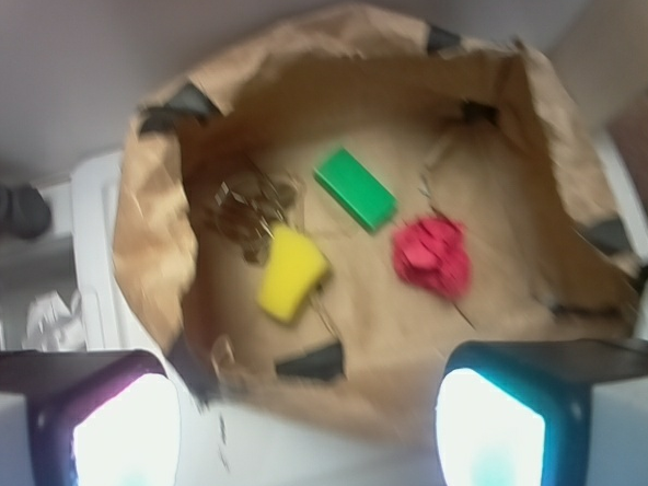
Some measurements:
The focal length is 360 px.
**Question:** What's the camera depth reading for point (386,231)?
**Answer:** 11.0 inches

**Question:** Depth reading at point (516,234)?
**Answer:** 10.9 inches

**Question:** Tell me if point (520,77) is farther away than point (254,438).
**Answer:** nope

**Question:** Give me the range from the camera to point (622,55).
**Answer:** 9.1 inches

**Question:** the depth at point (430,157)?
**Answer:** 10.6 inches

**Question:** need distance point (430,157) to point (622,55)
**Answer:** 5.7 inches

**Question:** Estimate how far from the lens point (428,274) is.
**Answer:** 9.7 inches

